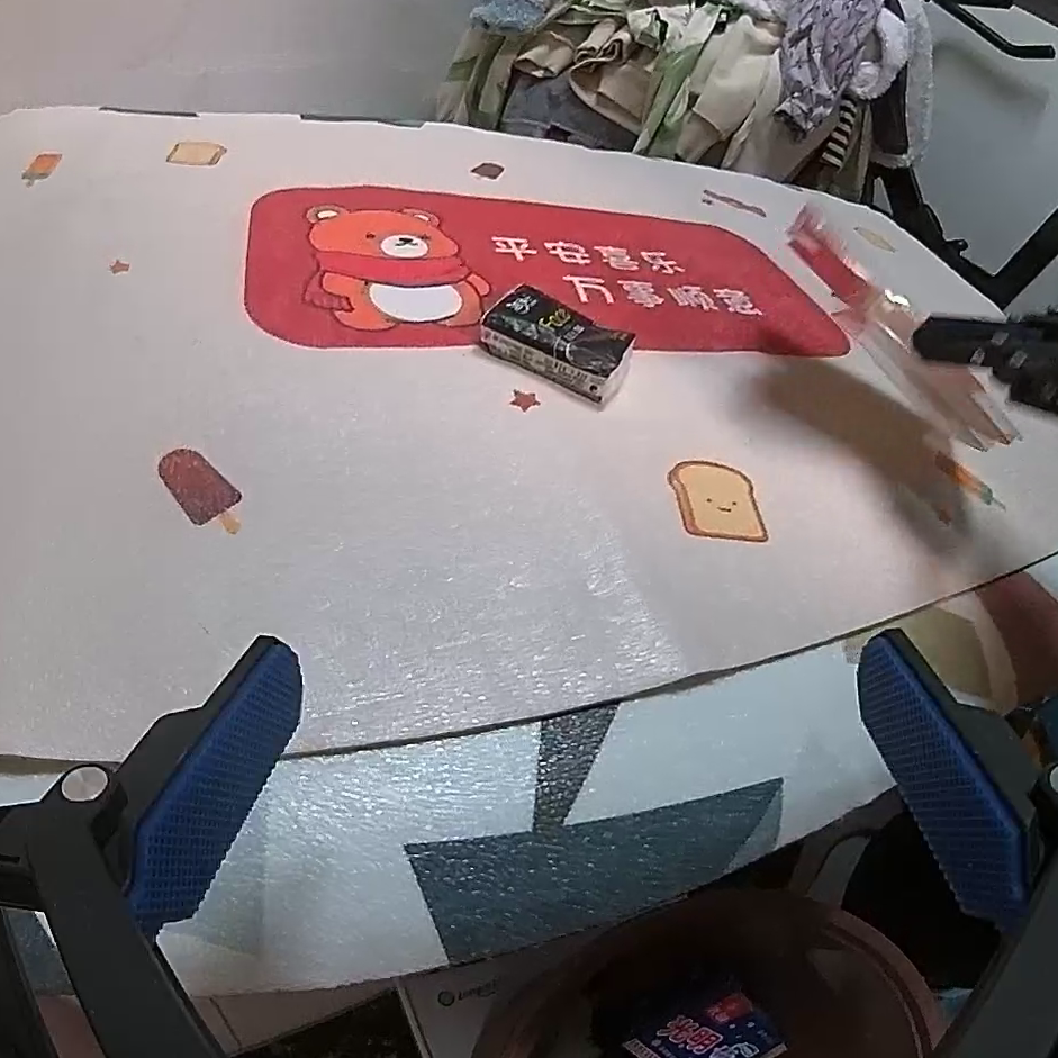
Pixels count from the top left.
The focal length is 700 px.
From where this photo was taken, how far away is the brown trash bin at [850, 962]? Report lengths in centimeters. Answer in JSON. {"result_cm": 29.2}
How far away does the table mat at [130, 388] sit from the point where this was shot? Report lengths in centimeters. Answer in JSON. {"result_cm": 23.3}
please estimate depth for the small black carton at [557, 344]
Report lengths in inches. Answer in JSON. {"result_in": 12.1}
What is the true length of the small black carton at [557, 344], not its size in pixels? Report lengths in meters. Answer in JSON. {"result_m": 0.068}
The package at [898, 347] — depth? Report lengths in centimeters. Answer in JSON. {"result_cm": 31.1}
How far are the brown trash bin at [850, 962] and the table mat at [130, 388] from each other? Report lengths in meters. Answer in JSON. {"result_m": 0.468}
